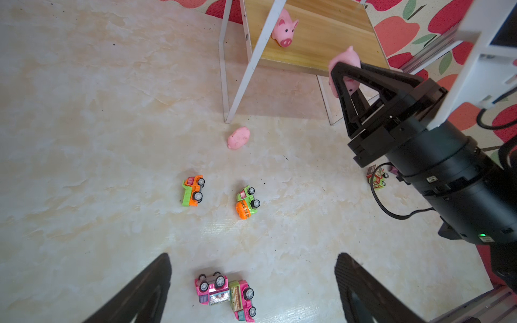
**Question:** Fingertips: closer than 10 cm to the pink pig at (282, 34)?
**Answer:** No

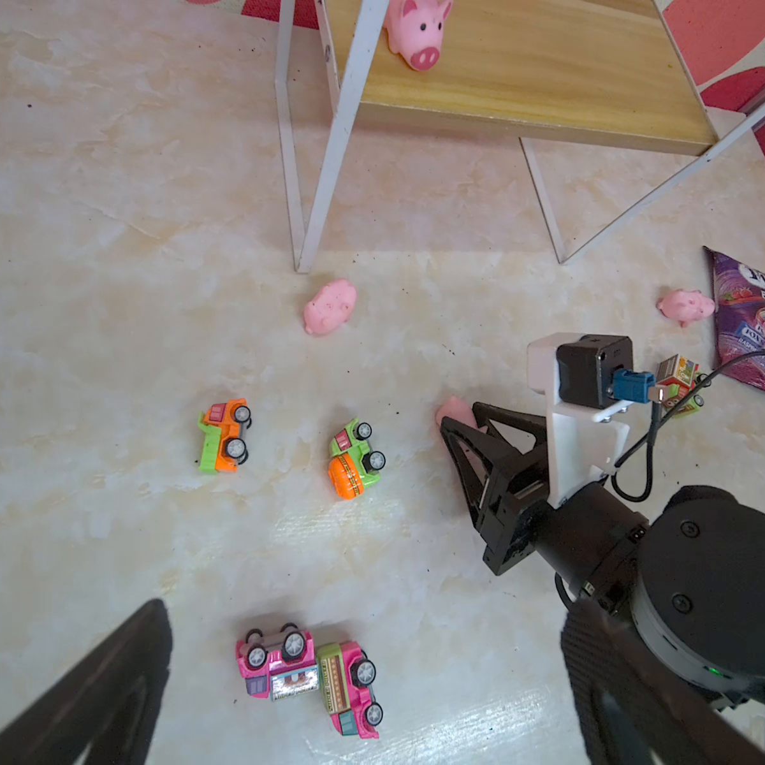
**Question:** Fingertips: closer than 46 cm to the pink pig at (330, 309)?
**Answer:** Yes

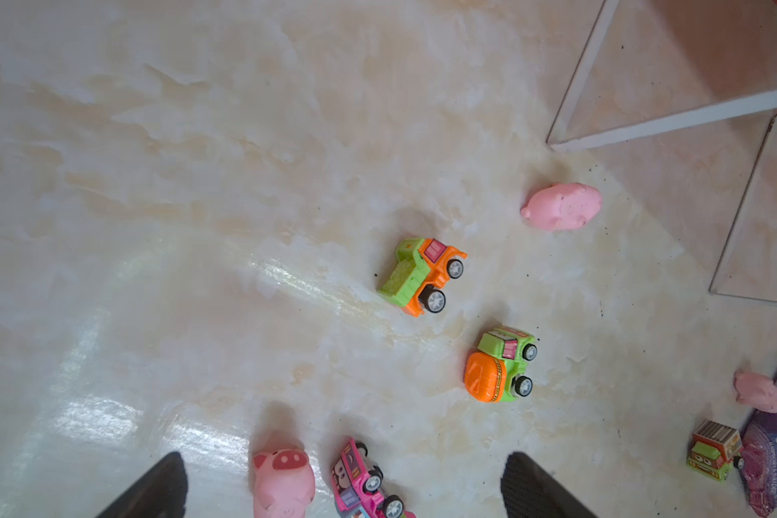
**Question:** Fingertips: closer than 20 cm to the pink pig at (285, 473)?
**Answer:** Yes

